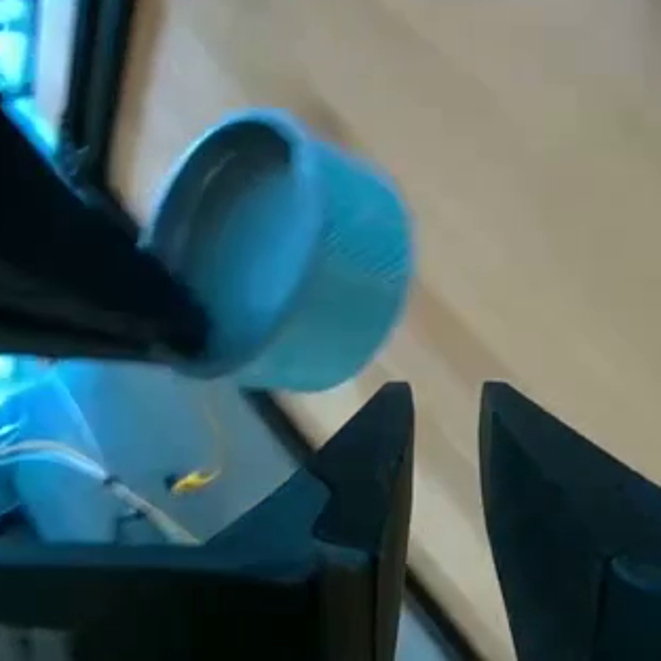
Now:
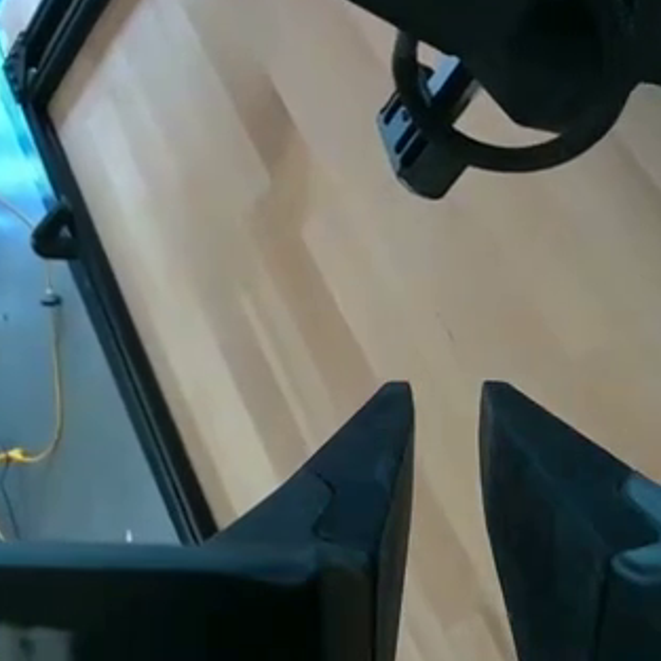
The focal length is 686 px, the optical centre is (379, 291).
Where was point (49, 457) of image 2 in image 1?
[220, 477]
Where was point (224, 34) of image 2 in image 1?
[249, 56]
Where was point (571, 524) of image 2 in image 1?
on the gripper
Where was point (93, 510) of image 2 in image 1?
hidden
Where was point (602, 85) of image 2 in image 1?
moved
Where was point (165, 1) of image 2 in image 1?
[181, 39]
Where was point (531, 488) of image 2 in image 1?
on the gripper
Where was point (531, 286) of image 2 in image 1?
out of view
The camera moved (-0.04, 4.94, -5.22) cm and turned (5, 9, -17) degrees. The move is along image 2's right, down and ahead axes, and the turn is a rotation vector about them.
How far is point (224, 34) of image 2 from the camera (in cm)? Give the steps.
Same point in image 1: (249, 56)
Lens distortion: small
Corrected for the turn = (249, 56) rotated by (-5, -9, 17) degrees = (208, 70)
Parallax in y = 70 − 34 = 36 px
Pixels from centre = 70 − 291 = -221 px
Depth = (focal length × move down − pixels from centre × move ahead) / parallax = (686 × 4.94 − (-221) × (-5.22)) / 36 = (3388.84 − 1153.62) / 36 = 2235.22 / 36 = 62.1 cm
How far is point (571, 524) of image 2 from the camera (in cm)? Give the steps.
Same point in image 1: it moves with the camera, so can't triangulate
Depth by eye ≈ 6.7 cm
